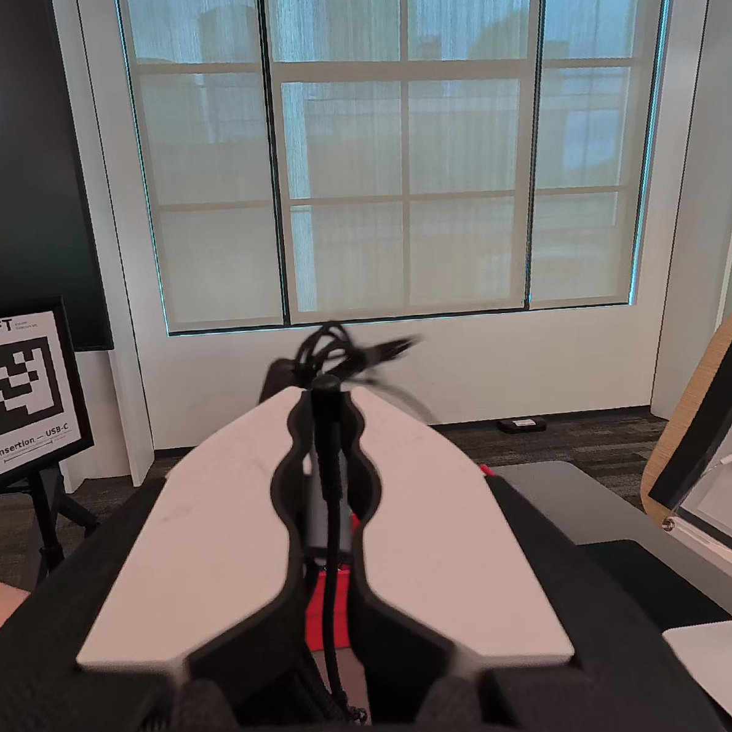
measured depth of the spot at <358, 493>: 0.102m
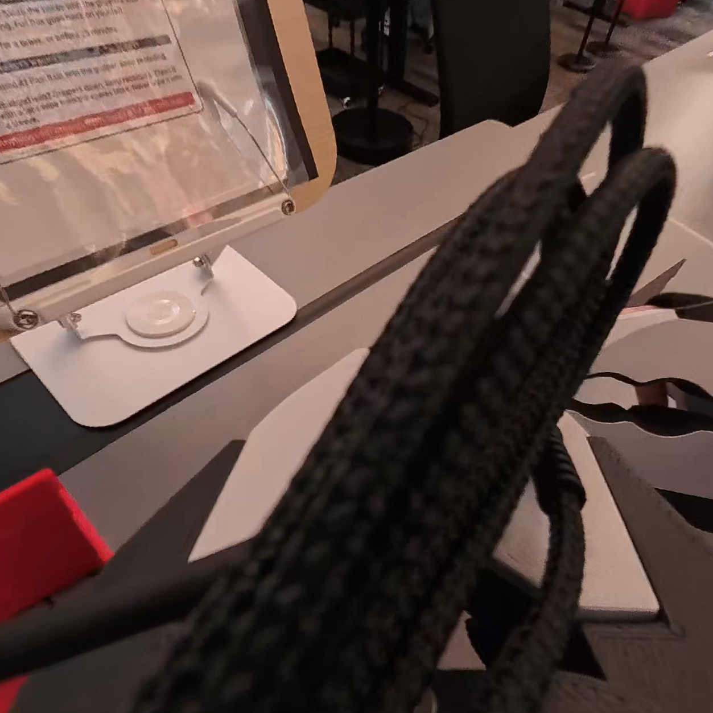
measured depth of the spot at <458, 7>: 0.856m
